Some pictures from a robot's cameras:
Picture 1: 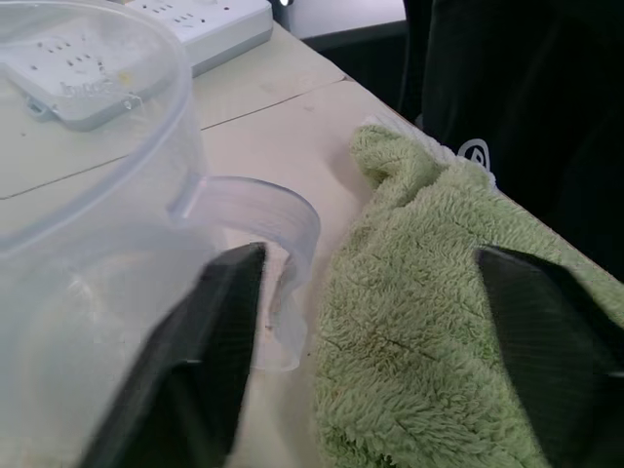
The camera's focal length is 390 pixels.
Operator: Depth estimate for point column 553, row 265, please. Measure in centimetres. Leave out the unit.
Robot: 7.6
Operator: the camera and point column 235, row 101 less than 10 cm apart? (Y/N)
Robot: N
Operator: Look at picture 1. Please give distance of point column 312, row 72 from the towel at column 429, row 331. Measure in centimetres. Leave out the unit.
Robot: 24.4
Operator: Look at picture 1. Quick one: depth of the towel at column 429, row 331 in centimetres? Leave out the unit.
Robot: 11.8
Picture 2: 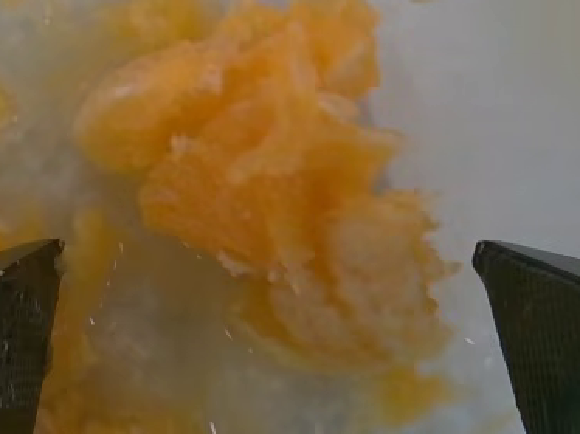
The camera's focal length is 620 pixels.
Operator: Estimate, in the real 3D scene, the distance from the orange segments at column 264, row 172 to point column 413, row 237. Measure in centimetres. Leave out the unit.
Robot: 2.4
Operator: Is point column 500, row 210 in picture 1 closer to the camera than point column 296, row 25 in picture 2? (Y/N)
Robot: N
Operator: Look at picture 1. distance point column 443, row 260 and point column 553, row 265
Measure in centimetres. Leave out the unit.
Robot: 6.0
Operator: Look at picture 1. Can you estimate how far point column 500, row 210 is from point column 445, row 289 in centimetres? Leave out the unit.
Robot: 3.9
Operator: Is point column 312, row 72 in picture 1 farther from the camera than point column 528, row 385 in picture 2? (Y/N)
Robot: Y
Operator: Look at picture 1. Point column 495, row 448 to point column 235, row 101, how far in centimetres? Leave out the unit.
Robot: 25.2
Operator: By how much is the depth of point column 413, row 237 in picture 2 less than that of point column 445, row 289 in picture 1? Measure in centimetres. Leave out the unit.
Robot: 3.6
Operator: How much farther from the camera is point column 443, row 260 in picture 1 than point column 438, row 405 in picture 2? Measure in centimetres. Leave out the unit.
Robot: 2.3
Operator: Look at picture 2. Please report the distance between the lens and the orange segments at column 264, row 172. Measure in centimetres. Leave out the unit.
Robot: 8.6
